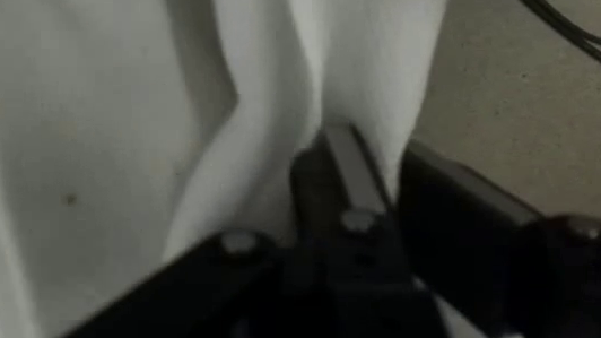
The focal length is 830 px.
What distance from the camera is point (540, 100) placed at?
1.060 m

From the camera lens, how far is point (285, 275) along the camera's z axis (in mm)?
121

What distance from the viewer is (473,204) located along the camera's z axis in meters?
0.140

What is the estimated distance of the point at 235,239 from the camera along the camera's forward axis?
12.1 centimetres

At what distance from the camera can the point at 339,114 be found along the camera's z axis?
17.1 cm

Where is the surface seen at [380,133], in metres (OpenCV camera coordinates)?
(0.015, -0.007, 0.167)

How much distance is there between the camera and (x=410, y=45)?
0.169 meters

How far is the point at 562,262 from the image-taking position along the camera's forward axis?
12.1 cm

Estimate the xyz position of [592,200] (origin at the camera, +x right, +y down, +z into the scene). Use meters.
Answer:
(0.371, 0.038, 1.109)

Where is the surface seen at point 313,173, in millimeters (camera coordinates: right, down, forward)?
(2, 1, 155)

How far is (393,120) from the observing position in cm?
16.8

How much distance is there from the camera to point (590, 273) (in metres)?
0.119
